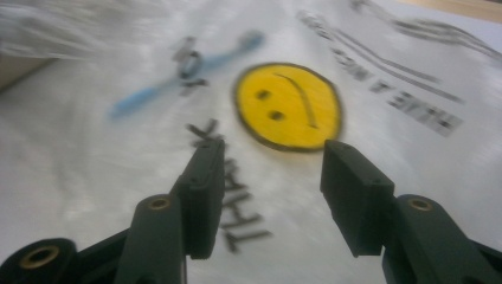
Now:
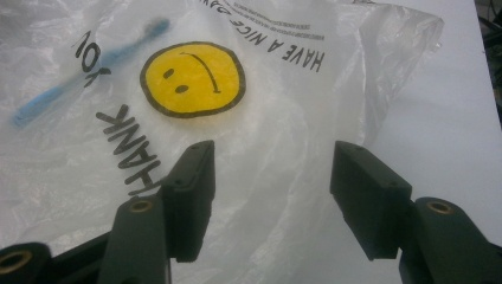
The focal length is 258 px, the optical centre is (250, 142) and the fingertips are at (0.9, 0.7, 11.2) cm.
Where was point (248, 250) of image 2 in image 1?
out of view
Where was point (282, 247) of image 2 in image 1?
out of view
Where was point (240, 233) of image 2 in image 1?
out of view
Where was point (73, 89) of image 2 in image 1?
[168, 94]
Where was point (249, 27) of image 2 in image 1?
[352, 59]
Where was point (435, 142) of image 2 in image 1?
out of view
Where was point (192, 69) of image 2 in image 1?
[287, 94]
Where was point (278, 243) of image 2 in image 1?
out of view
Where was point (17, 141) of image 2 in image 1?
[110, 139]
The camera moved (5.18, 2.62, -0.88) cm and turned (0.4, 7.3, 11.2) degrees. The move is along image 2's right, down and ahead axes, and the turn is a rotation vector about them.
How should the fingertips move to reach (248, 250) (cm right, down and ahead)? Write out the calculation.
Same point in image 1: out of view, so can't triangulate
Estimated depth ~ 16.3 cm
Right of the camera = (x - centre x) * depth / focal length = (248 - 250) * 16.3 / 258 = -0.1 cm
Down from the camera = (y - centre y) * depth / focal length = (250 - 142) * 16.3 / 258 = 6.8 cm
From the fingertips = (right, down, depth) - fingertips = (-0.1, 6.8, 16.3) - (0.9, 0.7, 11.2) = (-1.0, 6.1, 5.1) cm
Between the fingers? no
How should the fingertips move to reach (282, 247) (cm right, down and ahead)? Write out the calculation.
Same point in image 1: out of view, so can't triangulate
Estimated depth ~ 16.3 cm
Right of the camera = (x - centre x) * depth / focal length = (282 - 250) * 16.3 / 258 = 2.0 cm
Down from the camera = (y - centre y) * depth / focal length = (247 - 142) * 16.3 / 258 = 6.6 cm
From the fingertips = (right, down, depth) - fingertips = (2.0, 6.6, 16.3) - (0.9, 0.7, 11.2) = (1.1, 5.9, 5.1) cm
Between the fingers? no
